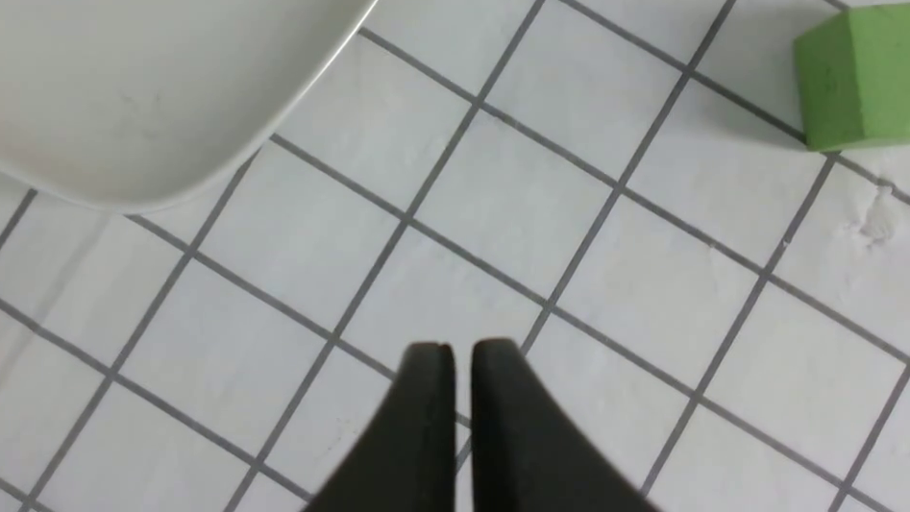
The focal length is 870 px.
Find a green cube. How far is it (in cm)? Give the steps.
Position in the image: (895, 72)
Opposite edges: (884, 5), (904, 144)
Apparent size = sqrt((904 - 884)^2 + (144 - 5)^2) = 140 px
True size: about 3.6 cm
Depth = focal length * true size / apparent size = 870 * 3.6 / 140 = 22.4 cm
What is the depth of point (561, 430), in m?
0.09
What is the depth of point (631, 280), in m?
0.25
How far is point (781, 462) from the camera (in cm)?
24.7
